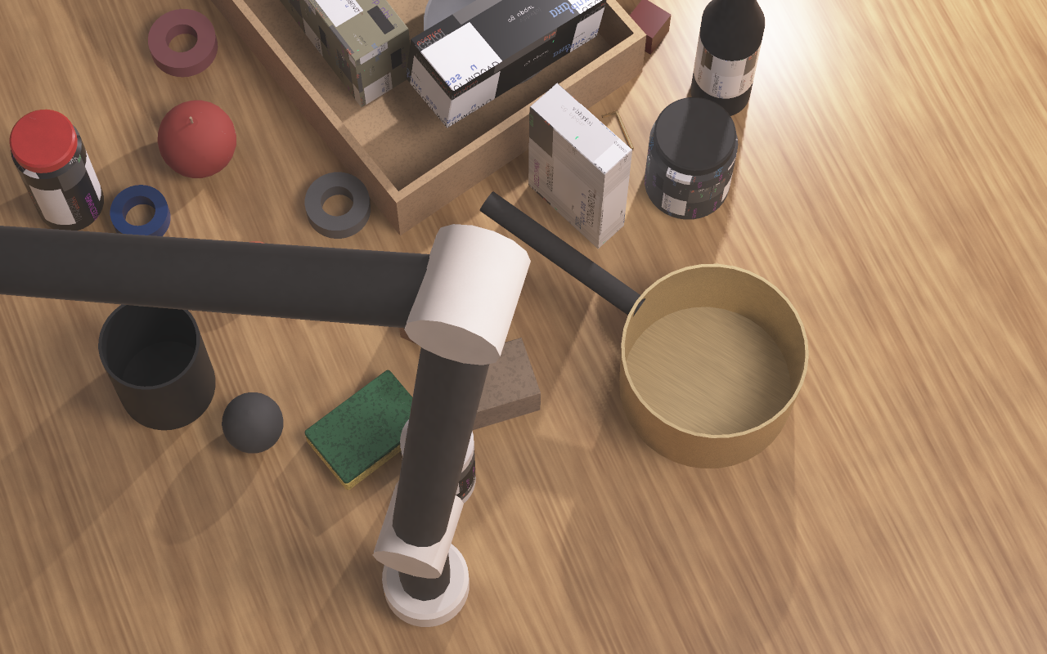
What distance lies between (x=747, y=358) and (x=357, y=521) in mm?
400

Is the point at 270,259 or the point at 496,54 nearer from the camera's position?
the point at 270,259

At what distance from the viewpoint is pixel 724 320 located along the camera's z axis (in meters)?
2.066

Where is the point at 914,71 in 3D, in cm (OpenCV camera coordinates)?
(39.3, -25.7, 217.3)

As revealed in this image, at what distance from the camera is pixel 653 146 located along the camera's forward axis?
2037 mm

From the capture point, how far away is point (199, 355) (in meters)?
1.945

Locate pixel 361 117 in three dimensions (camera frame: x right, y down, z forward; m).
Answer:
(-0.161, -0.209, 2.148)

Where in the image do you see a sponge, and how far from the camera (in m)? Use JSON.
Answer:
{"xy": [362, 430], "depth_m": 2.001}

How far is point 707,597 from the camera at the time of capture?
6.460 ft

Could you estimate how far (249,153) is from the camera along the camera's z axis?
2136 millimetres

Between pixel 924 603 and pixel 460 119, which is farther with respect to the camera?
pixel 460 119

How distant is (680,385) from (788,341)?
0.110m

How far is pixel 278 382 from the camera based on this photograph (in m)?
2.046

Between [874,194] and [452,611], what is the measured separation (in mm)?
591

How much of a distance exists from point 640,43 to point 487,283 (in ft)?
2.917

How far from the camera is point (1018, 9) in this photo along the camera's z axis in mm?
2200

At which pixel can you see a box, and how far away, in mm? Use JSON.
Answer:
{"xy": [578, 165], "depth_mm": 1979}

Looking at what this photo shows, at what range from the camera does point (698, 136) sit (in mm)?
2022

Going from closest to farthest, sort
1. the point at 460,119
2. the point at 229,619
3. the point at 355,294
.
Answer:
the point at 355,294 < the point at 229,619 < the point at 460,119
